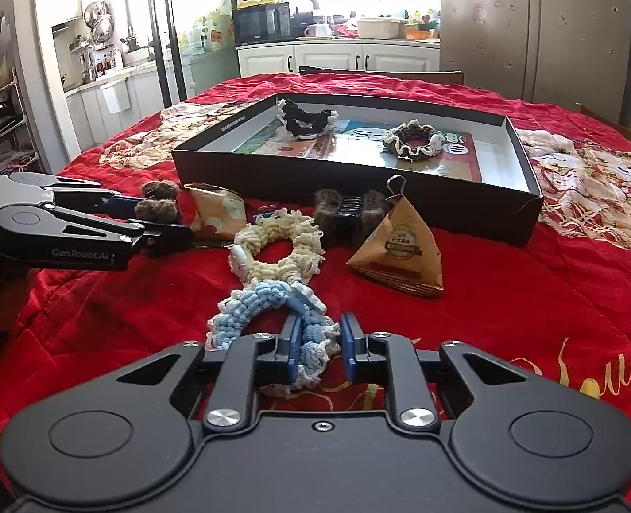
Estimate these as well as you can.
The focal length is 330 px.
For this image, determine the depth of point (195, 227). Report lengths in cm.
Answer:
22.8 cm.
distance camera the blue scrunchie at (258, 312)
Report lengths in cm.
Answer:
15.0 cm.
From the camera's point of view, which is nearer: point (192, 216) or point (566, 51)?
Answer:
Point (192, 216).
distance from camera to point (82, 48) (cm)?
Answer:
250.2 cm.
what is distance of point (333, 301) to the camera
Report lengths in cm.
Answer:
18.2 cm.
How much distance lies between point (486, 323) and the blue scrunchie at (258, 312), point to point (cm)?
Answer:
12.0 cm.
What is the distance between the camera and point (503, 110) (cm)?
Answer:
47.0 cm.
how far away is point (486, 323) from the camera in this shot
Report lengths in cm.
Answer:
16.1 cm.
